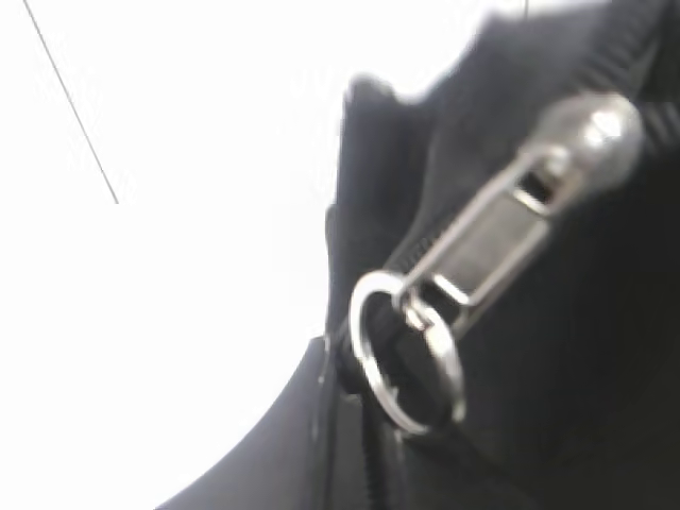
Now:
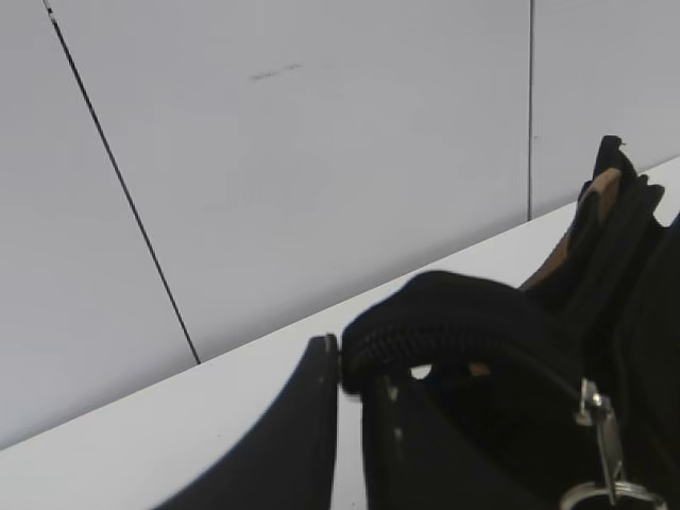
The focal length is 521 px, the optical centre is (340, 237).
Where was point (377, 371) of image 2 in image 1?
on the gripper
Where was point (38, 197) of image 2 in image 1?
out of view
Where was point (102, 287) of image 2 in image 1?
out of view
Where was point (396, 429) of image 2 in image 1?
on the gripper
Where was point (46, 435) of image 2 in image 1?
out of view
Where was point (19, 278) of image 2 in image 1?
out of view
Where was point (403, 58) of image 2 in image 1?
out of view
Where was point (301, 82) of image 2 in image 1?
out of view
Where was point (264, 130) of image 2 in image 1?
out of view
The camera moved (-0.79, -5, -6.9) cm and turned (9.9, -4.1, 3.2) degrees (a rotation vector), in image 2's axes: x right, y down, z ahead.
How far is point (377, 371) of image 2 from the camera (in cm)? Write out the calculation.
In image 1: it moves with the camera, so can't triangulate
Depth ≈ 9.9 cm
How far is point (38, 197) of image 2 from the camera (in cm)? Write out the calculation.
In image 1: out of view, so can't triangulate
Depth ≈ 37.1 cm
